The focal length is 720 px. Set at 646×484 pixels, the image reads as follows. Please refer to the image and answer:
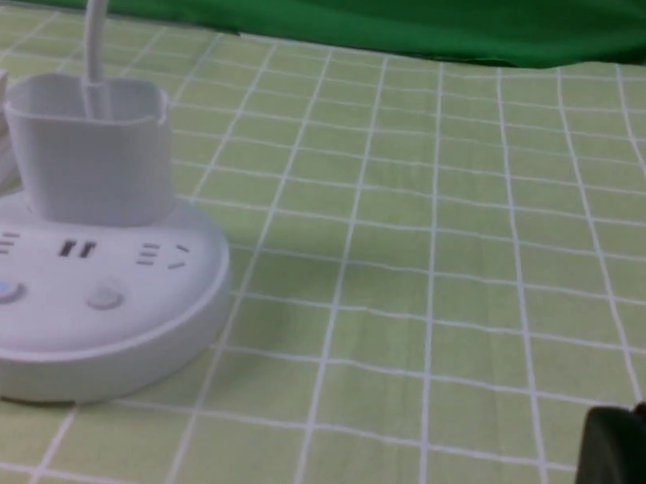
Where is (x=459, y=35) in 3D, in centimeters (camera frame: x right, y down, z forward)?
(11.5, -17.3, 61.0)

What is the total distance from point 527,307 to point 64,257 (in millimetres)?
226

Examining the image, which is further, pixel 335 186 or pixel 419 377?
pixel 335 186

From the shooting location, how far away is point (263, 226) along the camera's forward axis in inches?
16.31

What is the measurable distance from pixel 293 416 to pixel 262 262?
10.6 centimetres

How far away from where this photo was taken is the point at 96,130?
0.325 m

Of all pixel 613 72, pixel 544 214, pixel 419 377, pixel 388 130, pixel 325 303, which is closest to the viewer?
pixel 419 377

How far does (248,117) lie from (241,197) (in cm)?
10.0

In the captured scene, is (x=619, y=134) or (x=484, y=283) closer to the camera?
(x=484, y=283)

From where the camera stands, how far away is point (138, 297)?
0.314m

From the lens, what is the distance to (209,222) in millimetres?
366

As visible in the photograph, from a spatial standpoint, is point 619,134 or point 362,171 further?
point 619,134

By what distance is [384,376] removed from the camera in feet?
1.067

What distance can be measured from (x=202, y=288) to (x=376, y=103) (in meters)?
0.271

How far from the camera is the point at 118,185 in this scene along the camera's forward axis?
34.3 centimetres

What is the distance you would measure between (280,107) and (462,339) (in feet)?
0.830

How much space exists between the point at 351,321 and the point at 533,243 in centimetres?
12.9

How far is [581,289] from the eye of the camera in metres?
0.383

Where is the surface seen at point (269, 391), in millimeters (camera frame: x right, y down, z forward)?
(-23, 65, 315)

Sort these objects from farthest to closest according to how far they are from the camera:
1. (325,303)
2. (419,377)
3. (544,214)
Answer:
(544,214) > (325,303) > (419,377)

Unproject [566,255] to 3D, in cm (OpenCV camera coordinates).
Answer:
(13.8, 0.8, 40.5)

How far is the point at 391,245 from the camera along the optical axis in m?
0.406

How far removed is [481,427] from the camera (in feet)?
0.997
